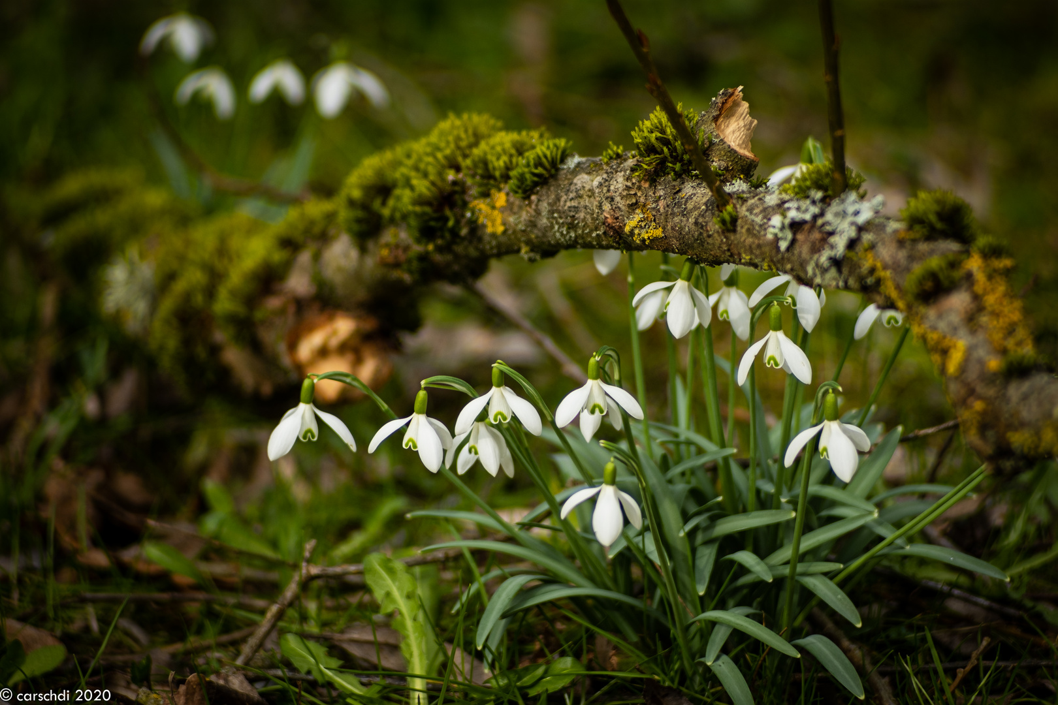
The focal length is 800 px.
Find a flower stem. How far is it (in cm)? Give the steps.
Position in the image: (883, 375)
Edges: (858, 425), (908, 326)
Apparent size = √((908 - 858)² + (425 - 326)²) = 111 px
Physical size ≈ 4.8 cm
Depth = focal length × physical size / apparent size = 800 × 4.8 / 111 = 34.6 cm
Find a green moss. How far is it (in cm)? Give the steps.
Position in the image: (822, 181)
Edges: (779, 188), (865, 179)
Apparent size = √((865 - 779)² + (188 - 179)²) = 86 px
Physical size ≈ 3.3 cm
Depth = focal length × physical size / apparent size = 800 × 3.3 / 86 = 30.7 cm
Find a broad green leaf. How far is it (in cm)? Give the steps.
Position in the image: (750, 629)
Edges: (704, 612), (800, 655)
Apparent size = √((800 - 704)² + (655 - 612)²) = 105 px
Physical size ≈ 4.1 cm
Depth = focal length × physical size / apparent size = 800 × 4.1 / 105 = 31.2 cm
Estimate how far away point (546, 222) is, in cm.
39.3
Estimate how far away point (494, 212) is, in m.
0.414
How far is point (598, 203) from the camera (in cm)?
36.5
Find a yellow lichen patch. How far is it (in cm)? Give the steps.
Position in the image: (999, 305)
Edges: (976, 252), (1017, 352)
Apparent size = √((1017 - 976)² + (352 - 252)²) = 108 px
Physical size ≈ 3.4 cm
Depth = focal length × physical size / apparent size = 800 × 3.4 / 108 = 25.2 cm
